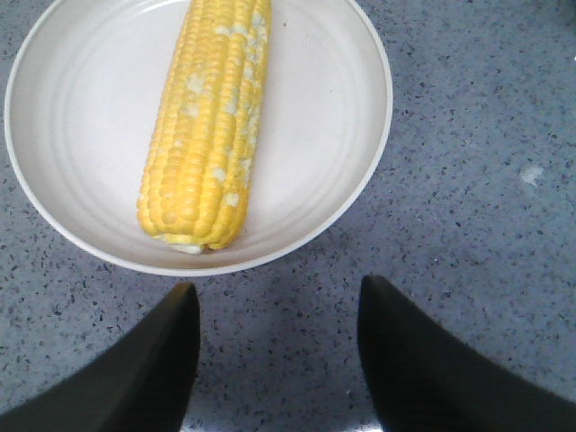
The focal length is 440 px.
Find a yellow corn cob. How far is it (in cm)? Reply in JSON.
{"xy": [193, 202], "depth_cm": 17.9}
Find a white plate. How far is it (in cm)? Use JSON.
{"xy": [86, 81], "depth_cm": 24.7}
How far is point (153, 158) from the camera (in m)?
0.190
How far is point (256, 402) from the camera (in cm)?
19.8
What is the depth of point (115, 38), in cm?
25.7
